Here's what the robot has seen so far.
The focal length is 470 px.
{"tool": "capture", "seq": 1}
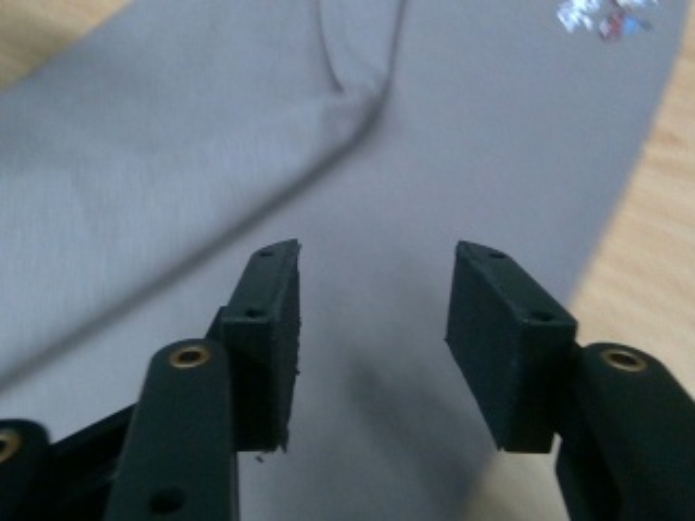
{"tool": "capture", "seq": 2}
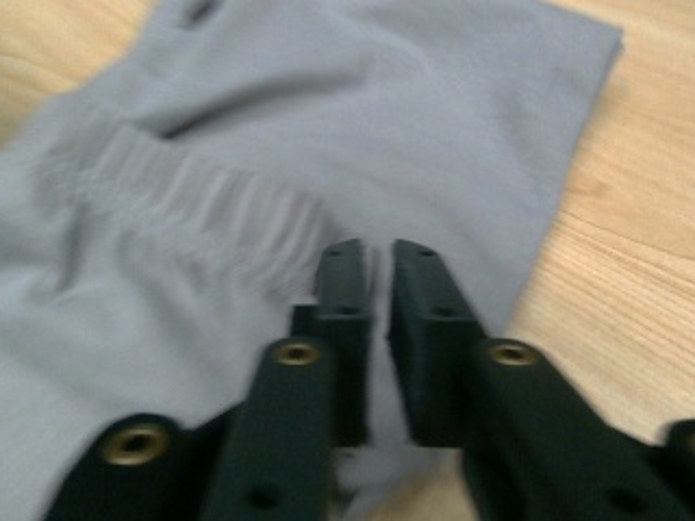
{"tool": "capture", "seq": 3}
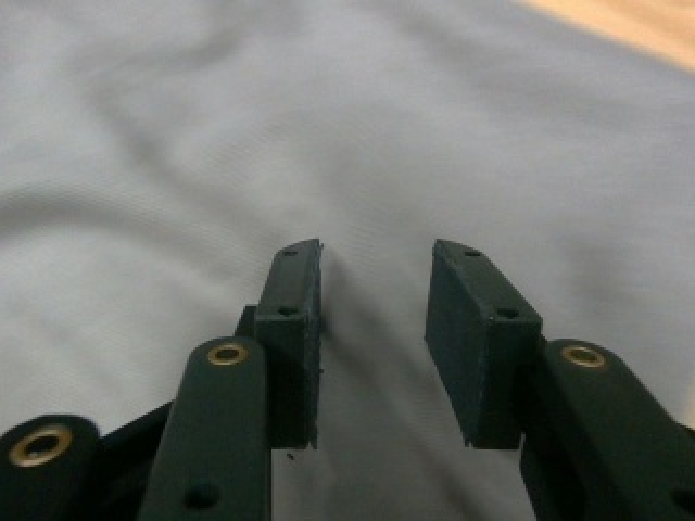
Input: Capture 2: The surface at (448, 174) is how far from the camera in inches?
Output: 7.3 inches
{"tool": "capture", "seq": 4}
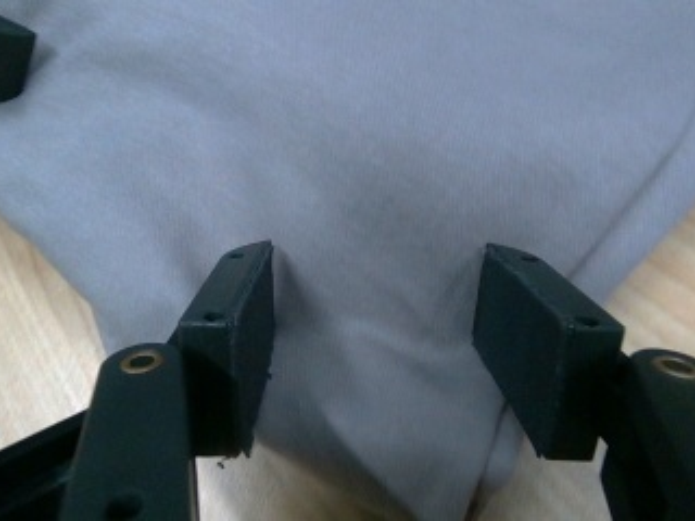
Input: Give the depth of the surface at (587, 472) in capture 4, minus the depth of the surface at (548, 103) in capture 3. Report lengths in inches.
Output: -1.8 inches
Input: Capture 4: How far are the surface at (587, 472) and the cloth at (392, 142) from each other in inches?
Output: 3.2 inches
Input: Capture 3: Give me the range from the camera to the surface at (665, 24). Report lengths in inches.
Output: 6.5 inches
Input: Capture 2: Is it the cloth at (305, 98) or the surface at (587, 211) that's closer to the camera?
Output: the surface at (587, 211)
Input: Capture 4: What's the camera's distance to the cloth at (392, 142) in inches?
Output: 4.1 inches
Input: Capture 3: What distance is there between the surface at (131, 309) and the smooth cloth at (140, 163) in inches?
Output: 1.8 inches
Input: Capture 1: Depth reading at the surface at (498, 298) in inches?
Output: 3.1 inches
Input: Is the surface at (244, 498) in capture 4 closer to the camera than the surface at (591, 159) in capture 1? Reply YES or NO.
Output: YES
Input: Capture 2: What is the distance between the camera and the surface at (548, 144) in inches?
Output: 7.5 inches
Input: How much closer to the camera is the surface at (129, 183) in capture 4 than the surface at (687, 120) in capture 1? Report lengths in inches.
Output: 3.1 inches
